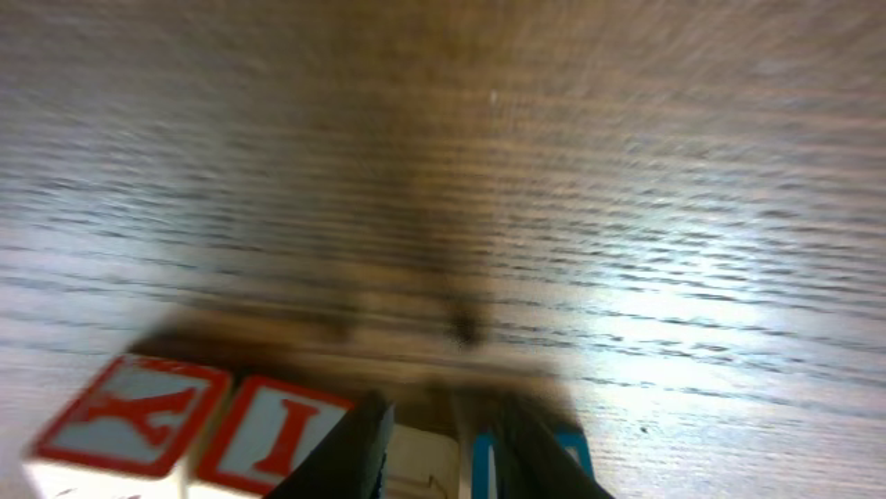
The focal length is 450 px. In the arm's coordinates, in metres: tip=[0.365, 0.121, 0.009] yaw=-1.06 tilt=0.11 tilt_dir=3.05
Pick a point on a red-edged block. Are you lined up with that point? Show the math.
Red-edged block: at (281, 417)
Going straight down, the gripper lands at: (442, 358)
Gap right in the image ≈ -0.038 m
Gap up in the image ≈ -0.010 m
Image right, in the arm's axes = (cos(yaw), sin(yaw)) = (cos(-1.06), sin(-1.06)) = (0.489, -0.872)
Image up, in the arm's axes = (-sin(yaw), cos(yaw)) = (0.872, 0.489)
Move = gap right · image right + gap up · image up = -0.038 · (0.489, -0.872) + (-0.010) · (0.872, 0.489) = (-0.027, 0.028) m
New position = tip + move = (0.365, 0.121) + (-0.027, 0.028) = (0.338, 0.149) m
Distance to move = √((-0.027)² + 0.028²) = 0.039 m
Lined up (within 0.02 m)? 0.039 ≥ 0.02, so no
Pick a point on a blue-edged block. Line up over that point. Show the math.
Blue-edged block: at (485, 473)
Going straight down, the gripper lands at: (442, 358)
Gap right in the image ≈ 0.011 m
Gap up in the image ≈ -0.026 m
Image right, in the arm's axes = (cos(yaw), sin(yaw)) = (cos(-1.06), sin(-1.06)) = (0.489, -0.872)
Image up, in the arm's axes = (-sin(yaw), cos(yaw)) = (0.872, 0.489)
Move = gap right · image right + gap up · image up = 0.011 · (0.489, -0.872) + (-0.026) · (0.872, 0.489) = (-0.017, -0.022) m
New position = tip + move = (0.365, 0.121) + (-0.017, -0.022) = (0.348, 0.099) m
Distance to move = √((-0.017)² + (-0.022)²) = 0.028 m
Already lined up (within 0.02 m)? 0.028 ≥ 0.02, so no
